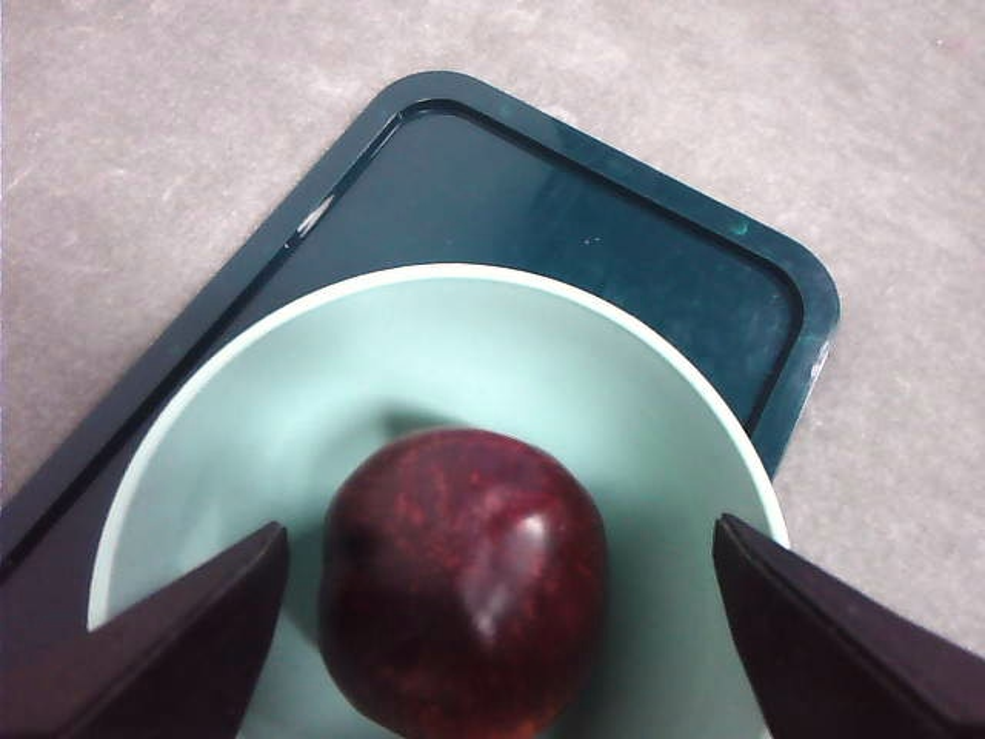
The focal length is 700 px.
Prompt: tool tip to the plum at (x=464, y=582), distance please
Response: Roughly 1.1 centimeters

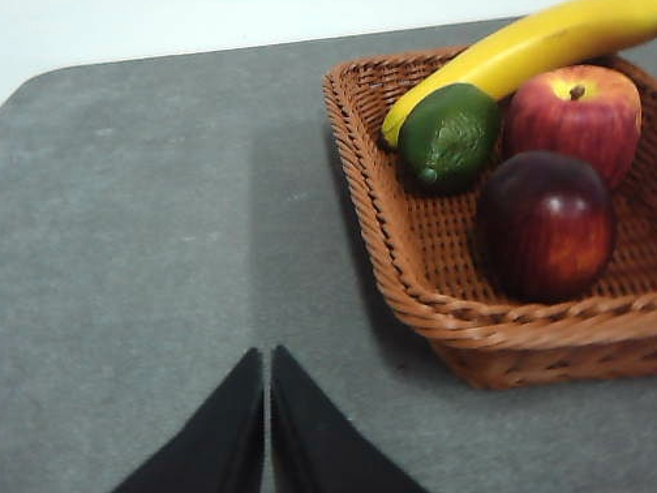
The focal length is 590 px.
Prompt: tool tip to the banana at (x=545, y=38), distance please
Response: Roughly 35.2 centimeters

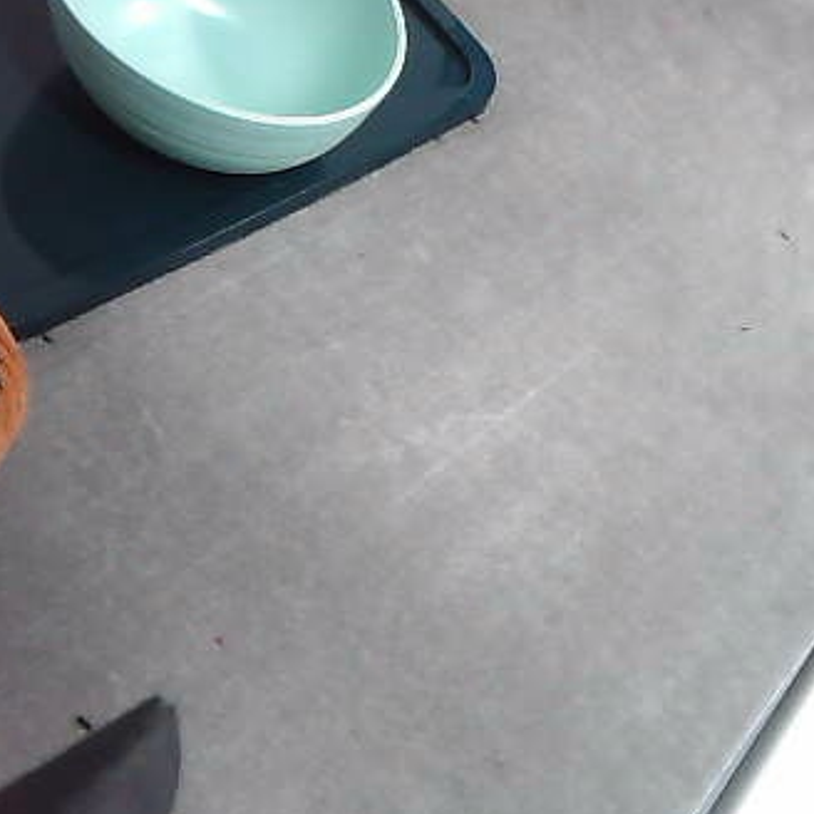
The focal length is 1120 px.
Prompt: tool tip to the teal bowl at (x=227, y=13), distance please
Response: Roughly 39.0 centimeters

